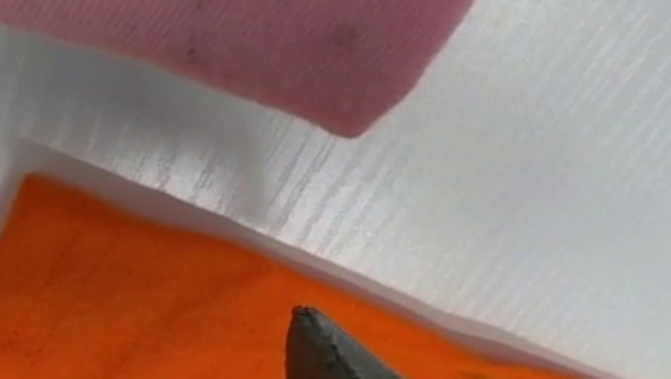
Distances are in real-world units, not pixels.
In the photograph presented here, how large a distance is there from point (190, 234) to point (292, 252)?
22 mm

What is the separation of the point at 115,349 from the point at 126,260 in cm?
2.4

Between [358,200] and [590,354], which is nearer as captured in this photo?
[358,200]

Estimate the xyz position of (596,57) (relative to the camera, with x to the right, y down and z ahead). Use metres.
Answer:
(0.046, -0.024, 0.163)

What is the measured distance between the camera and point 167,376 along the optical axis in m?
0.177

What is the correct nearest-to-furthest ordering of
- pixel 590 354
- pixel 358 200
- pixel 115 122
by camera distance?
pixel 115 122, pixel 358 200, pixel 590 354

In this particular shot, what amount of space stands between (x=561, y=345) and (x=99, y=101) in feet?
0.384

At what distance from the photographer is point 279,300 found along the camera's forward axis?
172mm

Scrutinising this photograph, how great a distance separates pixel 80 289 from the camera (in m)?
0.156

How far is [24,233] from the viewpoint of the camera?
146 millimetres

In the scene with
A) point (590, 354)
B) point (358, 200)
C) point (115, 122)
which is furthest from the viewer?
point (590, 354)

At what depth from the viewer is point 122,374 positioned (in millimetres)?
174

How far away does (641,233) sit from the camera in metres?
0.186

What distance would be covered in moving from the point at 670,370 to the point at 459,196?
7.6 cm

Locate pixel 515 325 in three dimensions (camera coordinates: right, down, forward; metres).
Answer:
(0.038, 0.030, 0.192)

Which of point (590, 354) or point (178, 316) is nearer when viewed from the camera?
point (178, 316)

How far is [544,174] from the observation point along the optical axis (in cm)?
17.3

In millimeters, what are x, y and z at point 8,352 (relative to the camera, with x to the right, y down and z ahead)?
(-66, 33, 160)

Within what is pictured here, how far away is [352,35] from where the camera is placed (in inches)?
2.92

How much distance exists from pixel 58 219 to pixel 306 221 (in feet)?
0.159

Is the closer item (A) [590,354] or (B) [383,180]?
(B) [383,180]

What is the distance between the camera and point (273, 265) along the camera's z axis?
0.169 m
